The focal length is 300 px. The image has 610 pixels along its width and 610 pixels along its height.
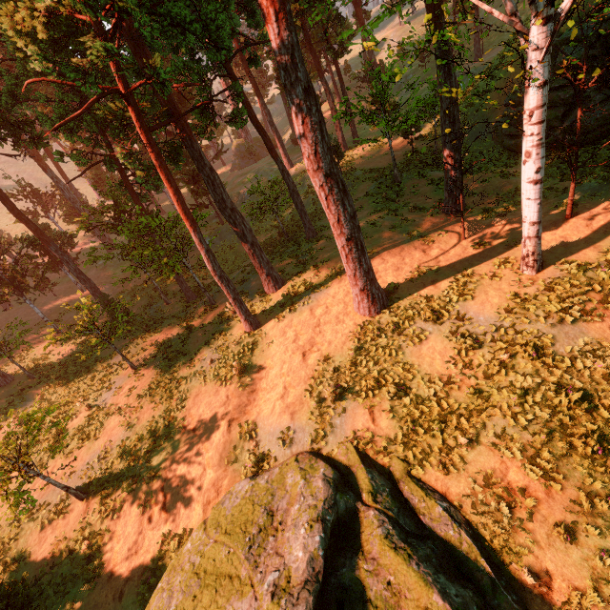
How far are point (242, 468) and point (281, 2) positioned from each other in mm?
14661

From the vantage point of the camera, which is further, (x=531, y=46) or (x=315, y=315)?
(x=315, y=315)

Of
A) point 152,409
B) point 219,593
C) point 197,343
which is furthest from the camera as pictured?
point 197,343

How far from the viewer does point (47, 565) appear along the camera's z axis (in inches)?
453

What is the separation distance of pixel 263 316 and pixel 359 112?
1580 centimetres

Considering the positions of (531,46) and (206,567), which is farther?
(531,46)

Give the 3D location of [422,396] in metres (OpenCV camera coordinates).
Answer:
(3.98, 3.11, 10.32)

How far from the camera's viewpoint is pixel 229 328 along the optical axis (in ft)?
60.4

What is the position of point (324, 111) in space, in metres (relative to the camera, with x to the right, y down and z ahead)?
(3.44, -34.01, 53.75)

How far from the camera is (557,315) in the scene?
10.1 m

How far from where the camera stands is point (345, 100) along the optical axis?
1991 cm

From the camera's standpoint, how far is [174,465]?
12.5 meters

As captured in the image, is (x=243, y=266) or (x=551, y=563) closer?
(x=551, y=563)

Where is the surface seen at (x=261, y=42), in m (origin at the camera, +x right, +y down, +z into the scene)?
(-2.39, -14.45, 16.78)

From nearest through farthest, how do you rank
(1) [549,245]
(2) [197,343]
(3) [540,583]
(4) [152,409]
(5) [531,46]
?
(3) [540,583], (5) [531,46], (1) [549,245], (4) [152,409], (2) [197,343]

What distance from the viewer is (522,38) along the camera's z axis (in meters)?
8.90

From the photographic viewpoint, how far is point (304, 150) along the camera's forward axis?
10047 millimetres

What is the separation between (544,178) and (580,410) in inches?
609

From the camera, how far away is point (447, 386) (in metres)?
10.2

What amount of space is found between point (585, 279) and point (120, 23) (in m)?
17.2

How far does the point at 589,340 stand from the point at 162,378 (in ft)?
61.7

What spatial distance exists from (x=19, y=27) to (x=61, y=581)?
19.1 meters

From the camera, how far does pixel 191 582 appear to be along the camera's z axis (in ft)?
24.4
